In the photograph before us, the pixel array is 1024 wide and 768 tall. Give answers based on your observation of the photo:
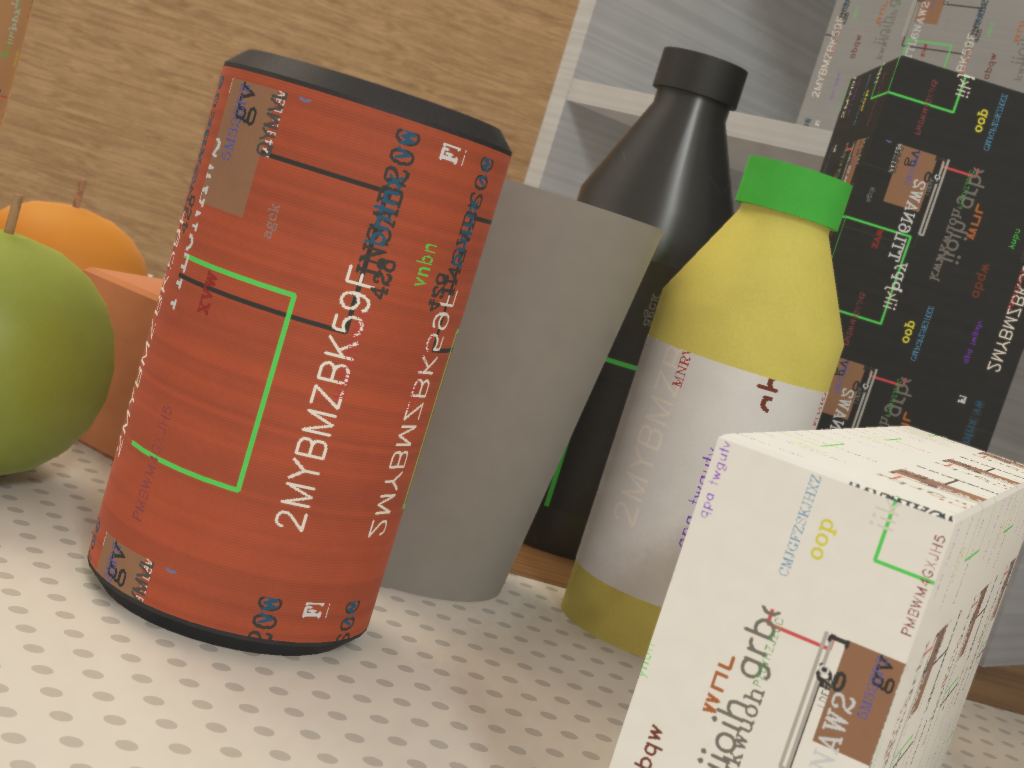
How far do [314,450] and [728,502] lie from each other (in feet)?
0.337

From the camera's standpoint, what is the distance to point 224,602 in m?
0.287

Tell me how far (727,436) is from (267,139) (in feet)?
0.391

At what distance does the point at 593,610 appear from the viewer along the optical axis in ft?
1.269

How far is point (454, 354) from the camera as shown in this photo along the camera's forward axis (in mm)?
356

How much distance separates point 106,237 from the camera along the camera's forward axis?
18.78 inches

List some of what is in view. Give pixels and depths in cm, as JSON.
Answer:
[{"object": "can", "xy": [295, 357], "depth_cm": 28.1}]

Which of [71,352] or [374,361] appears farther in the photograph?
[71,352]

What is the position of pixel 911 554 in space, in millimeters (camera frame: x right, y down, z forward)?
(59, 25, 203)

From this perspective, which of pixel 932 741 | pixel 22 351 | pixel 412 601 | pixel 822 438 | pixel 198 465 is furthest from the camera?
pixel 412 601

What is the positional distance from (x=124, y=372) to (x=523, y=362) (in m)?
0.128

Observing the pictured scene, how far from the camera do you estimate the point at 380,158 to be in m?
0.277

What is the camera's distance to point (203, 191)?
0.290 meters

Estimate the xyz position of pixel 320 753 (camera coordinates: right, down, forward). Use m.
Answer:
(-0.035, 0.068, 0.256)

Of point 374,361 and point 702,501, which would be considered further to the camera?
point 374,361

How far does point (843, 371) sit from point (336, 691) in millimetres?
228

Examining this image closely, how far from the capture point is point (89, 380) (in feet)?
1.134

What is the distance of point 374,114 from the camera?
27.5 cm
